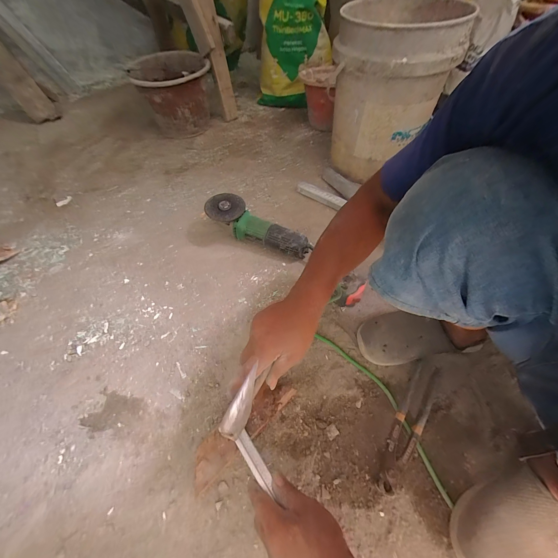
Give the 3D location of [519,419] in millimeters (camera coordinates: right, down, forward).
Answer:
(413, 242, 436)

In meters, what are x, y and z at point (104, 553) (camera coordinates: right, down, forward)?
(-0.235, 0.370, 0.342)

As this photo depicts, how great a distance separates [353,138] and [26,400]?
0.924m

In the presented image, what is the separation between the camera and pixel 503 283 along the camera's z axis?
0.701ft

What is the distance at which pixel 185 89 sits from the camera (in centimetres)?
80.7

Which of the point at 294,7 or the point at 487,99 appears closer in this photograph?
the point at 487,99

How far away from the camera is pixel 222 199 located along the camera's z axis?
630 millimetres

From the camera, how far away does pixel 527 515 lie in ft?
1.071

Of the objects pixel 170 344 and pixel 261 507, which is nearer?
pixel 261 507

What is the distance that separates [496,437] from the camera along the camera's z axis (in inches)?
16.71

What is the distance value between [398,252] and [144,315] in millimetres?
513

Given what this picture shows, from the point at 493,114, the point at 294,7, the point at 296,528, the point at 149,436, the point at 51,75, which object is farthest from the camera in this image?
the point at 51,75

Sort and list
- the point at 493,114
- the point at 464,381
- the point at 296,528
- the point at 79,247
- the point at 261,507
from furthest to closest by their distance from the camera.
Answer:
the point at 79,247, the point at 464,381, the point at 261,507, the point at 296,528, the point at 493,114

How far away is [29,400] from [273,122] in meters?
1.110

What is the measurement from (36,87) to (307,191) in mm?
1166

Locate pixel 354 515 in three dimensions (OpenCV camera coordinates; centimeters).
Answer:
(11.0, 34.2, 36.7)

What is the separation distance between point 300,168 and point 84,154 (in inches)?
29.36

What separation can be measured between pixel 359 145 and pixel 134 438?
32.64 inches

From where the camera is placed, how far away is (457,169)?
21.1 centimetres

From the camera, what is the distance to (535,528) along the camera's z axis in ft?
1.056

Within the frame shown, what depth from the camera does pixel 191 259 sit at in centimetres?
63.2

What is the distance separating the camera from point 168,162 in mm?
865

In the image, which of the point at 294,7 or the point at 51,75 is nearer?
the point at 294,7
